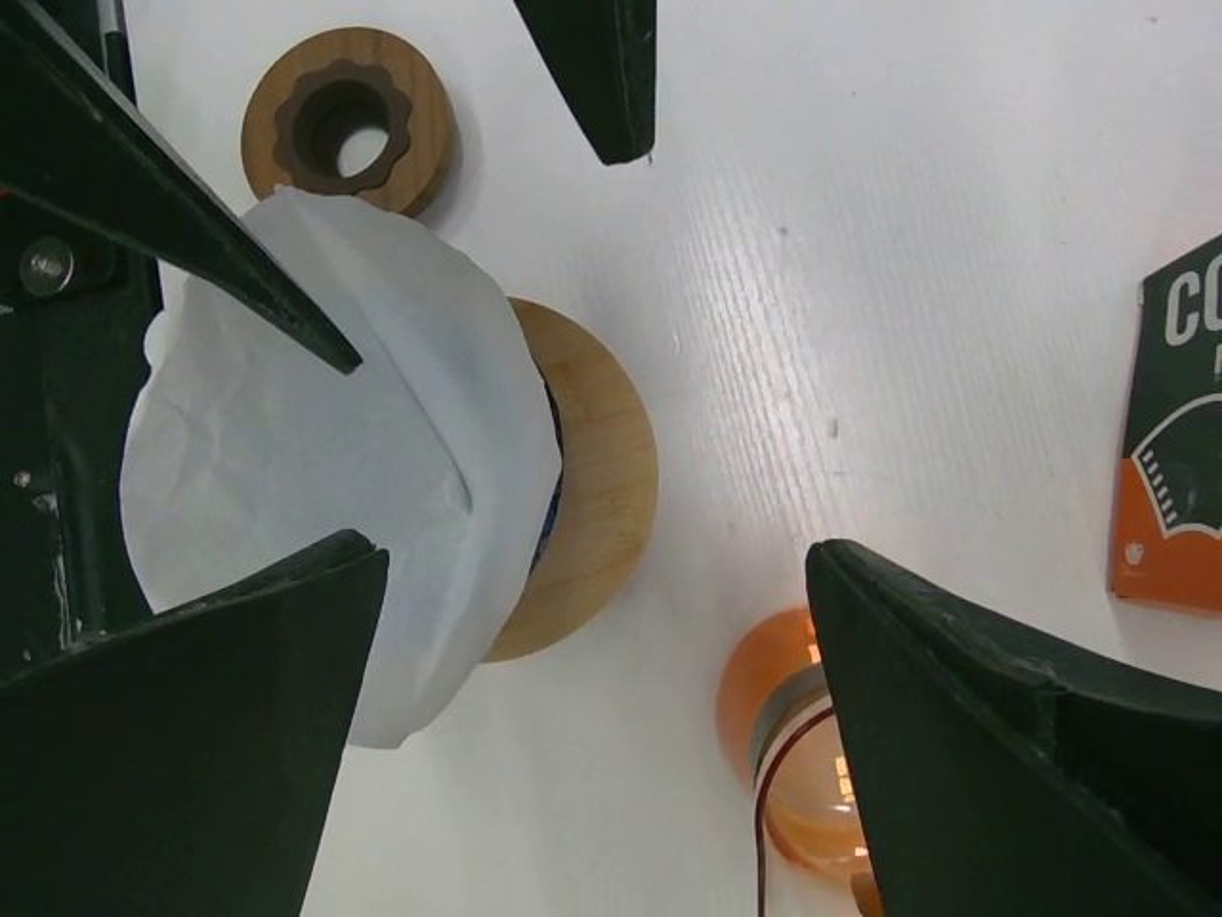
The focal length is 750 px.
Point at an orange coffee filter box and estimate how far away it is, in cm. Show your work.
Location: (1169, 505)
Edges: (1166, 268), (1166, 604)
Span in the image = 604 - 268 = 336 px
True span ≈ 13.0 cm
Depth = focal length · true span / span in the image = 750 · 13.0 / 336 = 29.0 cm
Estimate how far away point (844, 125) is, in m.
0.329
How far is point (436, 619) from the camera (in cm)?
15.0
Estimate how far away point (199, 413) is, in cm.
17.1
